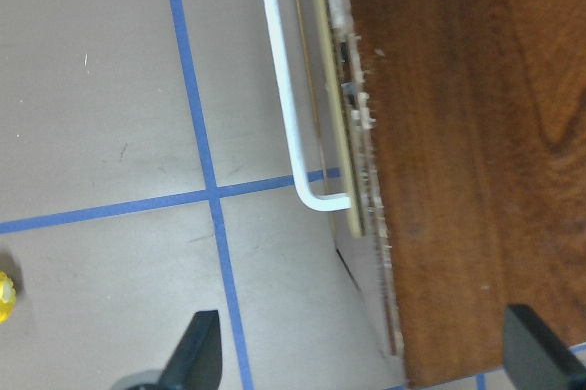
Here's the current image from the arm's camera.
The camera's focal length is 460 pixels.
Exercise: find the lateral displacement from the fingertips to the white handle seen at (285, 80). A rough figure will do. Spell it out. Four centimetres to the left.
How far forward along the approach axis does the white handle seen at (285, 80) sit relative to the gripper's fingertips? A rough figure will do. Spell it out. Fourteen centimetres.
